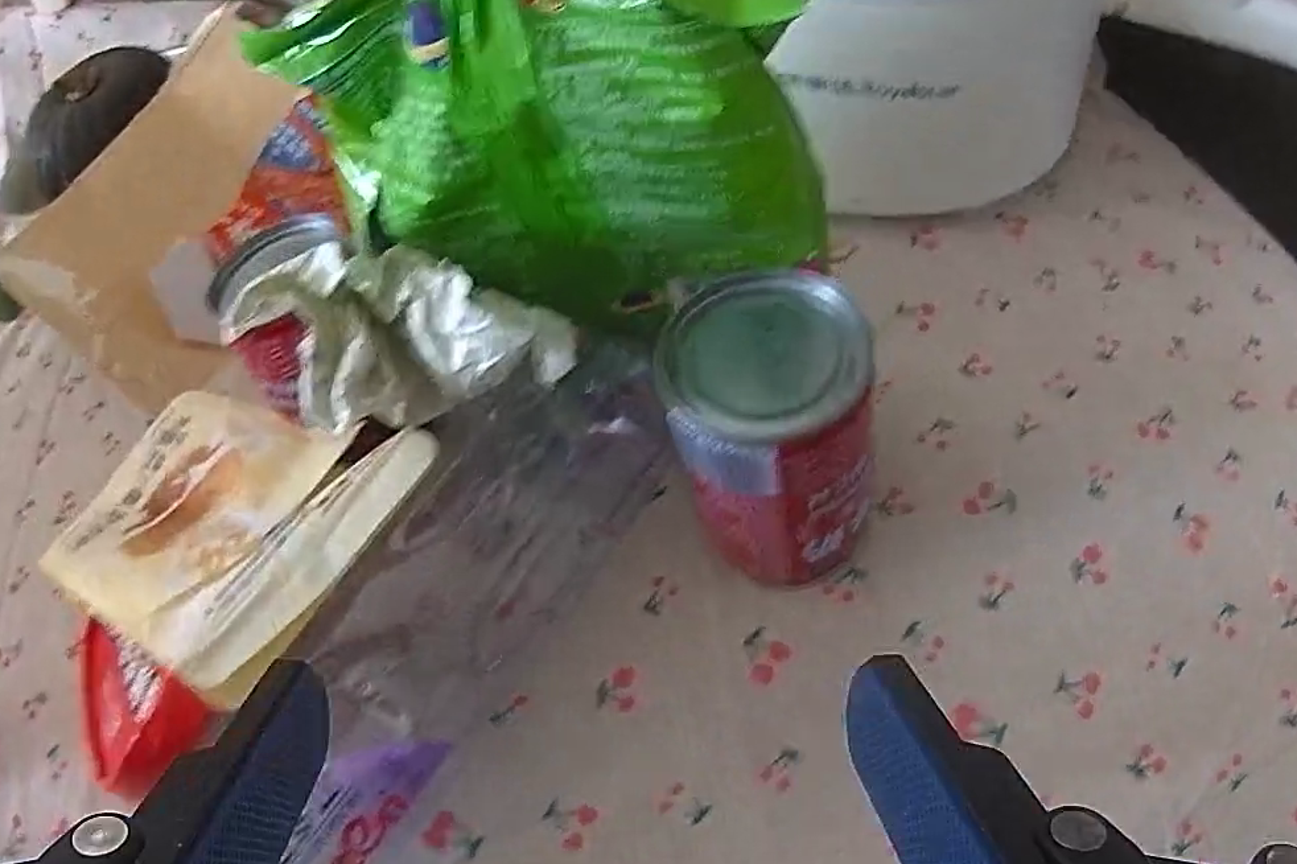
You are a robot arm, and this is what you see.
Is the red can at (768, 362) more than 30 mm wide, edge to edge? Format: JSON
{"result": true}
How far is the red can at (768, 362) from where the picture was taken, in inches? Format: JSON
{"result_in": 7.3}
